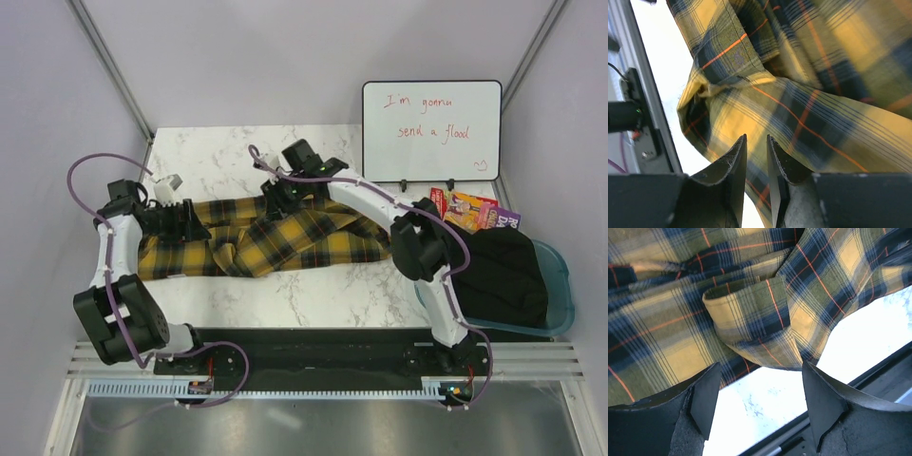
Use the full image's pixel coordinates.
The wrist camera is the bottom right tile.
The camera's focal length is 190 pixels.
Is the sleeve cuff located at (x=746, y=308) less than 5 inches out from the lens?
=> no
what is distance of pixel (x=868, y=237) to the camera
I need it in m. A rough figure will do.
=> Depth: 0.29 metres.
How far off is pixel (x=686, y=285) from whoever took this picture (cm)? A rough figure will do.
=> I'd say 20 centimetres.
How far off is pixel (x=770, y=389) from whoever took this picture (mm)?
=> Roughly 314 millimetres from the viewpoint.
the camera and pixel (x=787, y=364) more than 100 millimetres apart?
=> yes
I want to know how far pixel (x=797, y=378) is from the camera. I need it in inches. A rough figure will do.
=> 13 inches or so.
